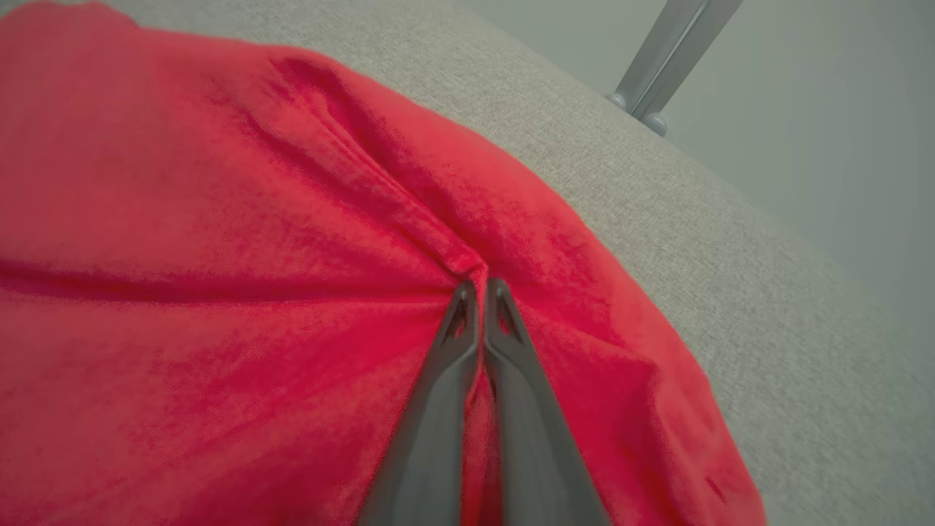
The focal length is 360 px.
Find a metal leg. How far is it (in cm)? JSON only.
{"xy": [668, 59], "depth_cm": 46.4}
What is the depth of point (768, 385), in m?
0.138
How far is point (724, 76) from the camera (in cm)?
43.6
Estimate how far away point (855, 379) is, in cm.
15.4
